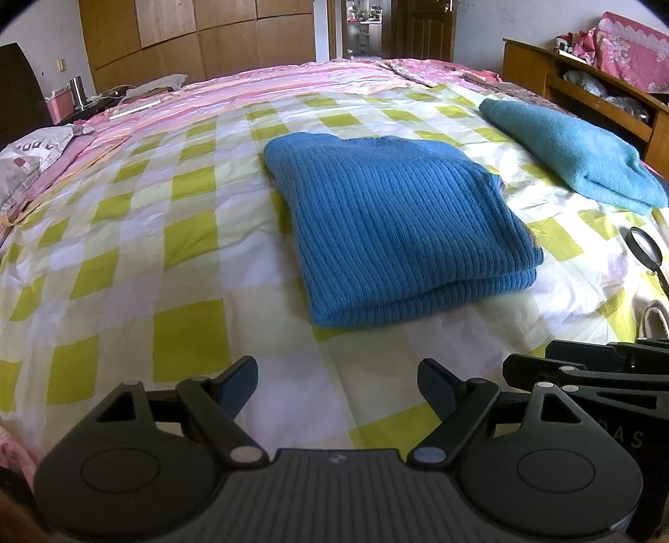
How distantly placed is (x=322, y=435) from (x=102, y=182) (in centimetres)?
49.2

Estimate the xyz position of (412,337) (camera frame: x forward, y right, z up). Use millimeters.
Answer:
(193, 48, -31)

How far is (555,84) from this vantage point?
0.992 meters

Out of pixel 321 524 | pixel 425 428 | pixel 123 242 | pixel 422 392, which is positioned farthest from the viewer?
pixel 123 242

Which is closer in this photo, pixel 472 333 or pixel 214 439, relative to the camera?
pixel 214 439

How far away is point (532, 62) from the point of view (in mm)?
1050

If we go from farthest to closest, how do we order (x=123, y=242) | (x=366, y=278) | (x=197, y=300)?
(x=123, y=242) > (x=197, y=300) > (x=366, y=278)

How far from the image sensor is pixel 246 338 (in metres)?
0.195

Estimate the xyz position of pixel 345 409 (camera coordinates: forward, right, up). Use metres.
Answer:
(0.165, 0.005, -0.067)

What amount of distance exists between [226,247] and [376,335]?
147 millimetres

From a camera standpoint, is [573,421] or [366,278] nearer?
[573,421]

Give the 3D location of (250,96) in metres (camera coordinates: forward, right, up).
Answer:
(0.651, -0.217, 0.486)

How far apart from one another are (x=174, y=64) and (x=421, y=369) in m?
2.495

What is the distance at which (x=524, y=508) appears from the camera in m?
0.038

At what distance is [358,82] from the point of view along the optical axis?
70.6 cm

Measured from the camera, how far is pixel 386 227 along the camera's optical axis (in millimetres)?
190

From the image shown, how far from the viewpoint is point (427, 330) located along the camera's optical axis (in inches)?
7.72

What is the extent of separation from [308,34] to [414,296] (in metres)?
2.480

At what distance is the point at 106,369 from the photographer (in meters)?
0.174

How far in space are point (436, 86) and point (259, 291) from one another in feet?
2.462

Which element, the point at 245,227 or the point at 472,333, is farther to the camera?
the point at 245,227

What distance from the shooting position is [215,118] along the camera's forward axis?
529mm

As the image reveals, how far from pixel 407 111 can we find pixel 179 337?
0.522 m
